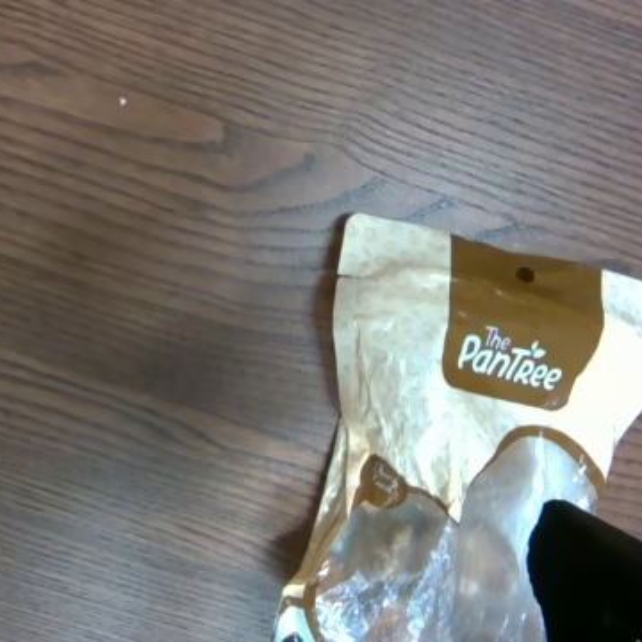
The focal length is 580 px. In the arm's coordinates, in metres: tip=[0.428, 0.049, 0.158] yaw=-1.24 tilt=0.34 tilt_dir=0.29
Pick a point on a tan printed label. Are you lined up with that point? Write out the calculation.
Tan printed label: at (526, 318)
Where the gripper would land: (240, 355)
Gap right in the picture ≈ 0.113 m
Gap up in the picture ≈ 0.021 m
Picture right, in the arm's axes = (cos(yaw), sin(yaw)) = (cos(-1.24), sin(-1.24)) = (0.325, -0.946)
Picture up, in the arm's axes = (-sin(yaw), cos(yaw)) = (0.946, 0.325)
Move = gap right * picture right + gap up * picture up = 0.113 * (0.325, -0.946) + 0.021 * (0.946, 0.325) = (0.057, -0.100) m
Target = tip + move = (0.428, 0.049) + (0.057, -0.100) = (0.485, -0.051) m
Length of the move = sqrt(0.057^2 + (-0.100)^2) = 0.115 m
Lined up (within 0.02 m)? 0.115 >= 0.02, so no
